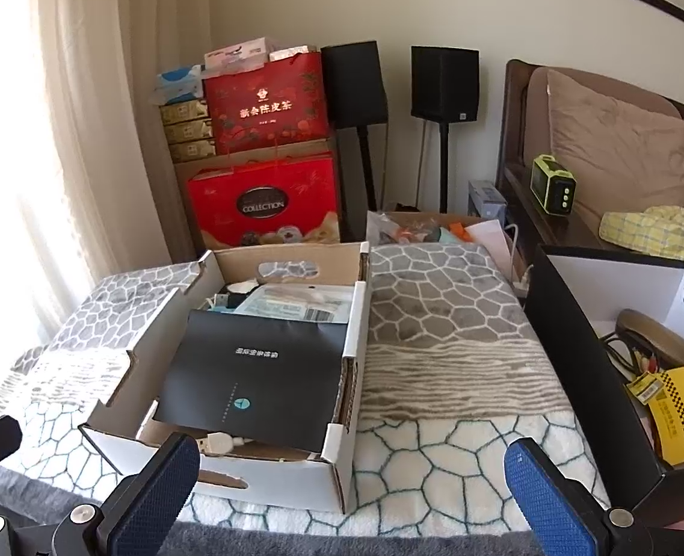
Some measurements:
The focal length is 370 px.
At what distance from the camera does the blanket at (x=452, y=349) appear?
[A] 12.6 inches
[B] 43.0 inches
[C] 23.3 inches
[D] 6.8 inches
A
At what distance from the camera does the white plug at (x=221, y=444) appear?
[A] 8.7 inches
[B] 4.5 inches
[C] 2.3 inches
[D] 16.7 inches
A
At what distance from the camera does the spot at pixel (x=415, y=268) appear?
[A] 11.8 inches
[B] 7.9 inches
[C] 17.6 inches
C
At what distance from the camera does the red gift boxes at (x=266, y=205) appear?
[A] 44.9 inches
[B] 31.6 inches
B
